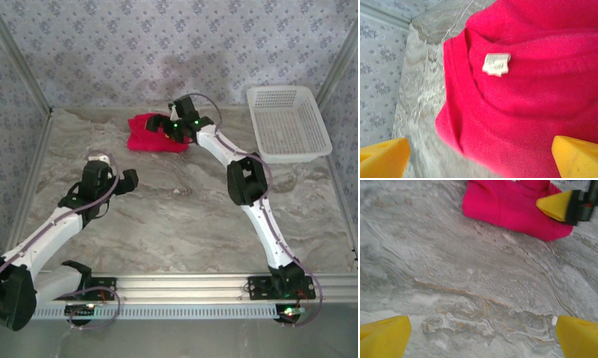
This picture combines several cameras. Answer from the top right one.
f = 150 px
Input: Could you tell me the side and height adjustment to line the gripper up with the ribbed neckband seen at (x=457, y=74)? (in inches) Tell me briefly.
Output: Go 1.1 inches left and 0.5 inches up.
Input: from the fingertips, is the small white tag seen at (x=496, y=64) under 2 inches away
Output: no
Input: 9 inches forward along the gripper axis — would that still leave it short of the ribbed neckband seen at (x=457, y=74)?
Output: no
